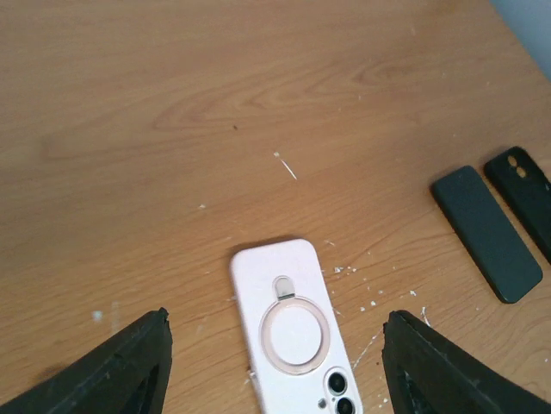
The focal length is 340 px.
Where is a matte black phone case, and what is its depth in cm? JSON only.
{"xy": [496, 247], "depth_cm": 35.4}
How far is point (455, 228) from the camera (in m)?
0.36
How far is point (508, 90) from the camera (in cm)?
48.2
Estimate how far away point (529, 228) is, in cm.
38.7
